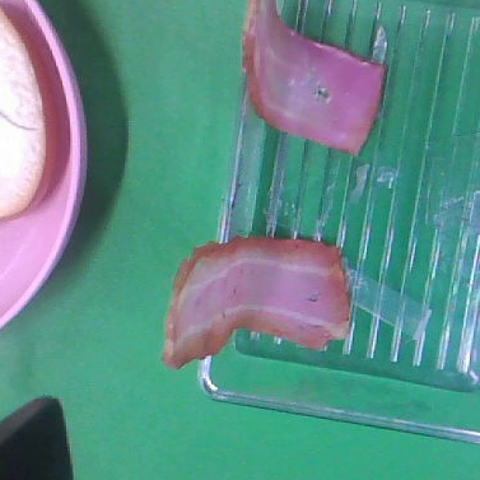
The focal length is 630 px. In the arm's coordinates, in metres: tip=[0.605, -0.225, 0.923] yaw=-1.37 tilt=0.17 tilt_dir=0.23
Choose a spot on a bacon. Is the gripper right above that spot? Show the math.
Bacon: pixel (316, 92)
Going straight down, the gripper lands at: (290, 260)
Offset right in the picture ≈ 0.011 m
Offset up in the picture ≈ 0.074 m
Picture right, in the arm's axes = (cos(yaw), sin(yaw)) = (cos(-1.37), sin(-1.37)) = (0.199, -0.980)
Picture up, in the arm's axes = (-sin(yaw), cos(yaw)) = (0.980, 0.199)
Move = offset right × picture right + offset up × picture up = 0.011 × (0.199, -0.980) + 0.074 × (0.980, 0.199) = (0.075, 0.004) m
Goal = tip + move = (0.605, -0.225) + (0.075, 0.004) = (0.680, -0.221) m
Distance to move = √(0.075² + 0.004²) = 0.075 m
Lined up (within 0.02 m)? 0.075 ≥ 0.02, so no
